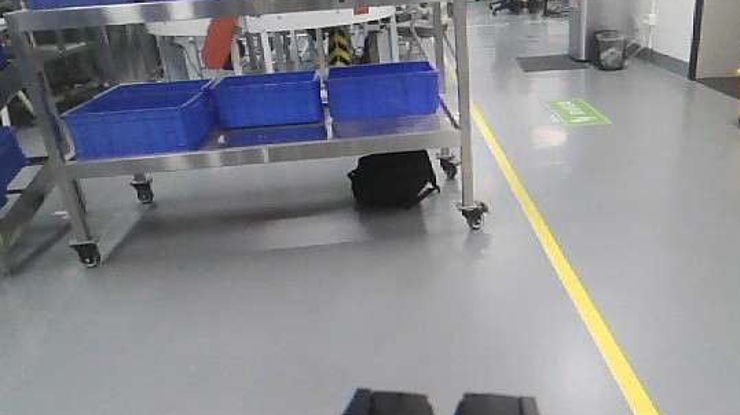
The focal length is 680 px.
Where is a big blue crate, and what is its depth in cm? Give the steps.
Location: (387, 88)
Endpoints: (328, 94), (438, 86)
Apparent size = √((438 − 328)² + (94 − 86)²) = 110 px
Physical size ≈ 43.5 cm
Depth = focal length × physical size ÷ apparent size = 680 × 43.5 ÷ 110 = 268.9 cm
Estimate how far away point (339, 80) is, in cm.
265.1
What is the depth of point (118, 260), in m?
2.55
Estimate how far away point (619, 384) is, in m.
1.65
